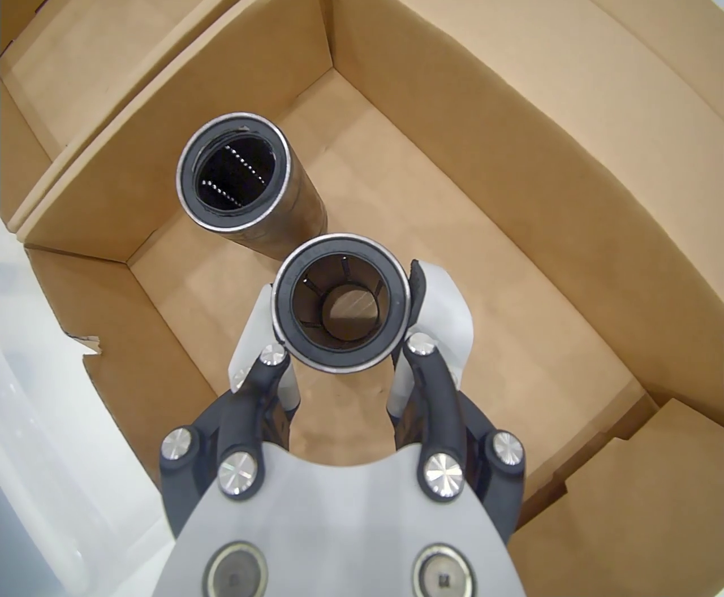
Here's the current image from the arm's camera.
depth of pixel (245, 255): 0.180 m
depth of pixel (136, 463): 0.183 m
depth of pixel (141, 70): 0.128 m
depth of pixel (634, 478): 0.119 m
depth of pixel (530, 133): 0.111 m
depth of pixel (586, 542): 0.115 m
